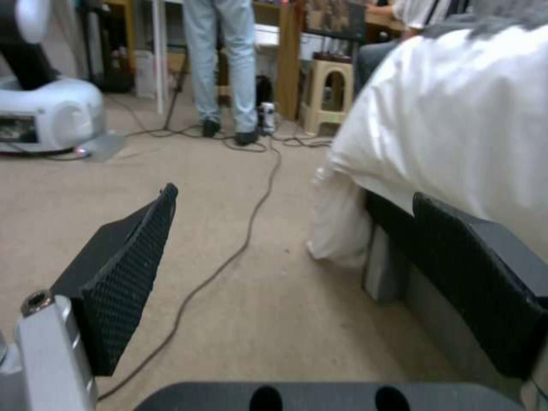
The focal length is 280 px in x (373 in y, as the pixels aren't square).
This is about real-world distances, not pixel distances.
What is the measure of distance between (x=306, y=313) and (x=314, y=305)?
0.034m

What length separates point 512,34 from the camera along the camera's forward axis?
376 mm

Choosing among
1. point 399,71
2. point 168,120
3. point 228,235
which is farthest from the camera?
point 168,120

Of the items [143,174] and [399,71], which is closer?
[399,71]

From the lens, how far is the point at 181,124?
202.1 centimetres

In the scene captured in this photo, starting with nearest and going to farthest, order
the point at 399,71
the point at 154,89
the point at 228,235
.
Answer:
the point at 399,71 → the point at 228,235 → the point at 154,89

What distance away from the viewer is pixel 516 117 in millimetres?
339

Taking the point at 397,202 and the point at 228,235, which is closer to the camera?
the point at 397,202

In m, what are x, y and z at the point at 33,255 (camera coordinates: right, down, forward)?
(-0.706, 0.103, 0.818)

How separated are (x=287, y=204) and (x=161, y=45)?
5.312ft

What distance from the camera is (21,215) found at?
3.178ft

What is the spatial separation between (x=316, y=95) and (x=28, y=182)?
67.58 inches

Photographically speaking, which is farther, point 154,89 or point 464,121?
point 154,89

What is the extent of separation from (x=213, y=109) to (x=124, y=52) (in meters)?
2.526

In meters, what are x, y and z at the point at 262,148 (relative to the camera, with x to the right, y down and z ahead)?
(-0.082, -0.286, 1.807)

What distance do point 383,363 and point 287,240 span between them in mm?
456

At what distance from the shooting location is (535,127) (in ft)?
1.051

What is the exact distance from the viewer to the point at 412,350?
26.70 inches

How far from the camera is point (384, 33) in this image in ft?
8.176

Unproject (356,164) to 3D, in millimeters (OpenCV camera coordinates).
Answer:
(193, -78, 663)

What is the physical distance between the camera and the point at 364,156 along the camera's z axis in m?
0.637

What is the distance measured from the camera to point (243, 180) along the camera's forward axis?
138.5cm

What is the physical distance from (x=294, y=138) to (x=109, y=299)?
2017 millimetres
